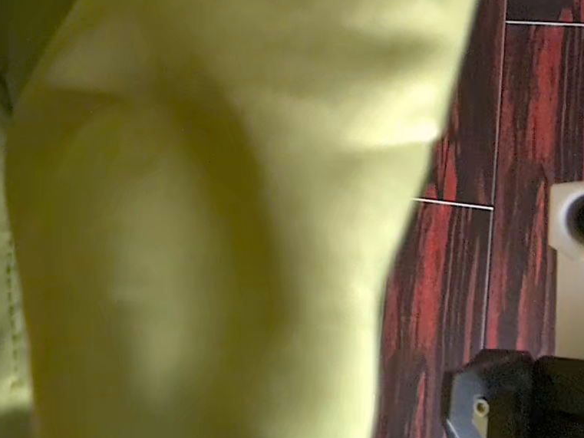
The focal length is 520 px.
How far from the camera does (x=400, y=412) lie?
2.122 feet

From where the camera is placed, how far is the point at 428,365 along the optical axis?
65.0cm

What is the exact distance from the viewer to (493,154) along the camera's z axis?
2.198 ft

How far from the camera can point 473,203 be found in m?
0.666

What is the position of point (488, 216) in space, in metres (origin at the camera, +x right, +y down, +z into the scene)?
(0.228, -0.006, 0.662)

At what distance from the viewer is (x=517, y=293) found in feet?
2.131

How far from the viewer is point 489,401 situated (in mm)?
199

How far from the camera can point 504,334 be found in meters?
0.646

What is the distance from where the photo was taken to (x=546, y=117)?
670mm

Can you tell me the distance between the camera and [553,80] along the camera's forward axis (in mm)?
675

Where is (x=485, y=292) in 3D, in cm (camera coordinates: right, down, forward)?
(21.9, 7.7, 65.3)
